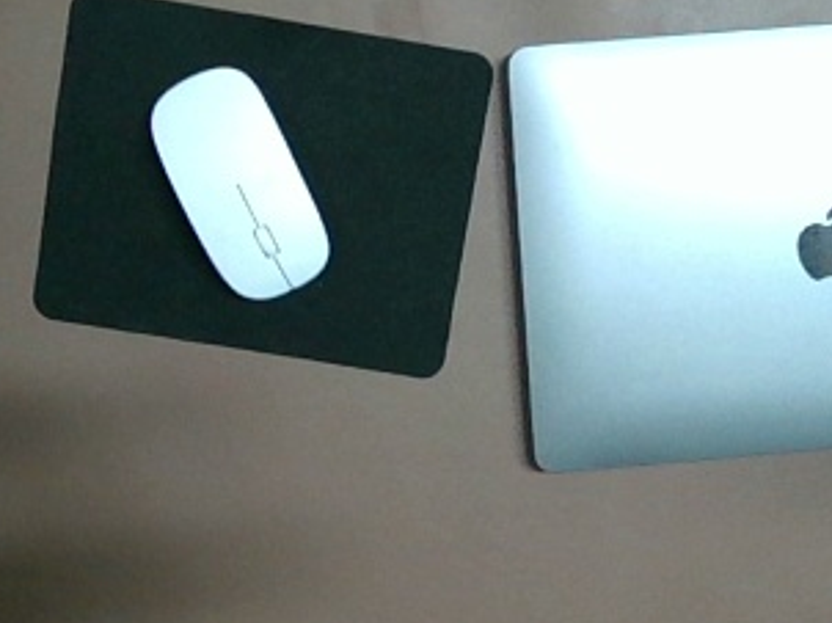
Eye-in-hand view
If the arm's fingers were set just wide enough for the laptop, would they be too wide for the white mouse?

yes

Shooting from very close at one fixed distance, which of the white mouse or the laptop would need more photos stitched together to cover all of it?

the laptop

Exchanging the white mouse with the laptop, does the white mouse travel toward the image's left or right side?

right

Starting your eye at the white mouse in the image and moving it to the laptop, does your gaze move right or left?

right

